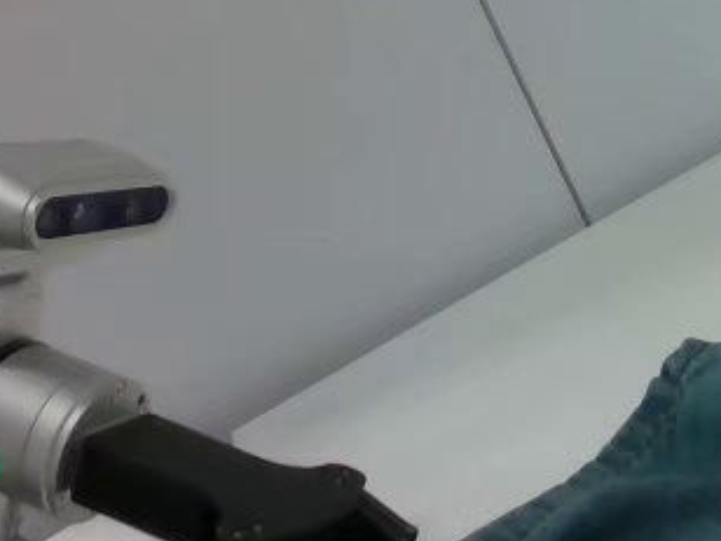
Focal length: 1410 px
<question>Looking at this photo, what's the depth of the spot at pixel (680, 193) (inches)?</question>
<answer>It's about 34.0 in away.</answer>
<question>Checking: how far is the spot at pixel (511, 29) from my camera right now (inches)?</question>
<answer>34.6 in or so.</answer>
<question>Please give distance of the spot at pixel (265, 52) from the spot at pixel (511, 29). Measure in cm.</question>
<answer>About 15.5 cm apart.</answer>
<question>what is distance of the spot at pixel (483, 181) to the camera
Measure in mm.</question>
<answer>891 mm, roughly.</answer>
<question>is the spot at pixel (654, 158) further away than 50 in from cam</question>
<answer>No.</answer>
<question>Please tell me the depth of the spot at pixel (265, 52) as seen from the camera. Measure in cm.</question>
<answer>That's 84.9 cm.</answer>
